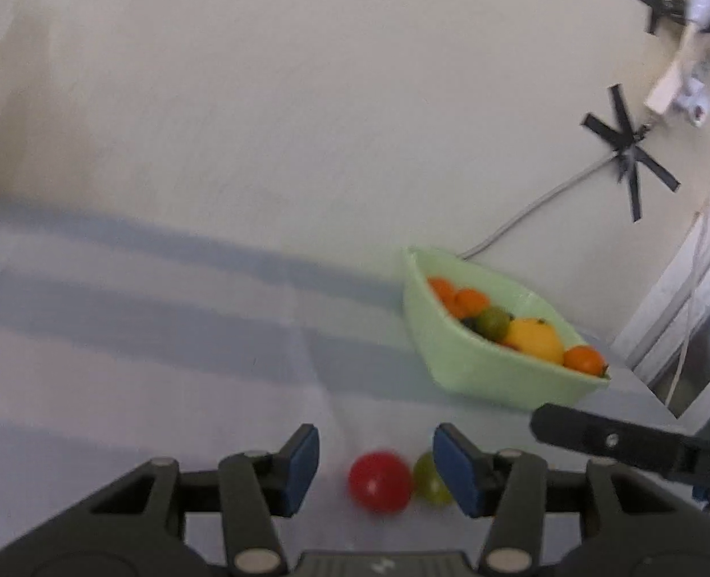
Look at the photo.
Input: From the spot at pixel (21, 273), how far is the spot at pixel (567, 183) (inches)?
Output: Best guess: 20.1 in.
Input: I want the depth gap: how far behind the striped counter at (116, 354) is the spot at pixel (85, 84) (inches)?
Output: Around 2.6 in, I think.
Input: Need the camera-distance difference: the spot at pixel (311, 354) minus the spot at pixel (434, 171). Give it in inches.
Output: Close to -4.8 in.
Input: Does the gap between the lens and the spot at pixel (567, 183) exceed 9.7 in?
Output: yes
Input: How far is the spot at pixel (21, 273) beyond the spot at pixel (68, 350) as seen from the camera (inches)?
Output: 1.1 in.
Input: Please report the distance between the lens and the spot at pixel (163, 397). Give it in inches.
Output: That's 7.4 in.
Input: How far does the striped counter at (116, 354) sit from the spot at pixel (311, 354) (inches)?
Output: Roughly 4.8 in.
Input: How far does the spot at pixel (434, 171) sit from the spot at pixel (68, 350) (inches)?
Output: approx 13.2 in
